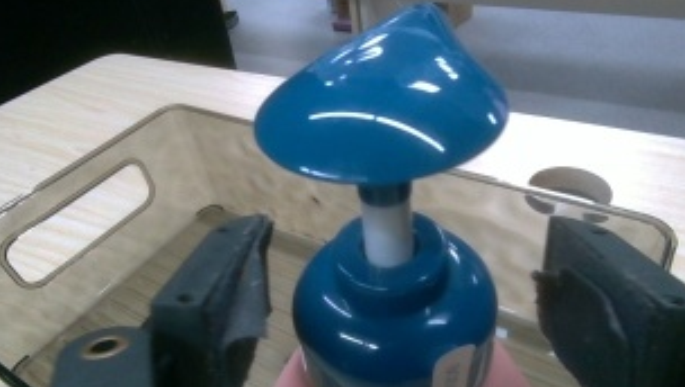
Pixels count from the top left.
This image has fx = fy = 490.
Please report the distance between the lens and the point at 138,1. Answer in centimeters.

128.2

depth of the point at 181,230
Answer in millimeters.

318

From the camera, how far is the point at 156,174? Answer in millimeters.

294

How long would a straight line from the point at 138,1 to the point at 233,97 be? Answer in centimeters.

99.6

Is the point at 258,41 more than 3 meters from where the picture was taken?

nope

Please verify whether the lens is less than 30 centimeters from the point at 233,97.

nope

